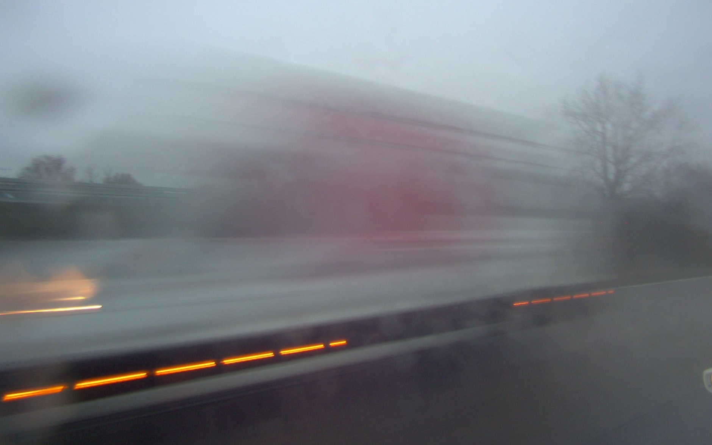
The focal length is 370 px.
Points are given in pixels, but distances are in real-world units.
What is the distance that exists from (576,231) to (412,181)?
2.49 m

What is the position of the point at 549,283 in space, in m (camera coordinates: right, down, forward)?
(2.19, 0.66, 4.17)

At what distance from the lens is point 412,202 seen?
3.29 meters

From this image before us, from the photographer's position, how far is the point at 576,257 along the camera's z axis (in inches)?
174

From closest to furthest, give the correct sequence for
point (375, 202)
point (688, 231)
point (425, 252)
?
point (425, 252), point (375, 202), point (688, 231)

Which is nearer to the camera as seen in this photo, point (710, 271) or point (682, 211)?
point (710, 271)

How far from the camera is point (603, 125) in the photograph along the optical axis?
4.86m

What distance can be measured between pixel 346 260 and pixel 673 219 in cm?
2887

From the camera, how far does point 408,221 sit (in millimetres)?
3239

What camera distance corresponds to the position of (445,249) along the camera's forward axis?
3.40 metres

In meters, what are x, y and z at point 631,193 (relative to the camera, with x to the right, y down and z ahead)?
(3.85, -0.39, 5.14)

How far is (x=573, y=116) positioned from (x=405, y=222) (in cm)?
273

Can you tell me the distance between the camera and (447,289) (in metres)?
3.39

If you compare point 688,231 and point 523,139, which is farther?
point 688,231

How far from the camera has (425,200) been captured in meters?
3.33

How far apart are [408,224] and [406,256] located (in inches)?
10.9

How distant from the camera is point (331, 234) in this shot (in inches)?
102

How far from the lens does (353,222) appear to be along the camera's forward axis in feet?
13.5

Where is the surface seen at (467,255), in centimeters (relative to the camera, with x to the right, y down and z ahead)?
(106, 30, 351)

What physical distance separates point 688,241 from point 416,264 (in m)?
28.5

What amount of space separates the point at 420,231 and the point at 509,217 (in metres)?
1.13

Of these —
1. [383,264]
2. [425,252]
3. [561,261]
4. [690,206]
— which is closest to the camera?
[383,264]

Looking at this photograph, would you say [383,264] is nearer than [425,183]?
Yes
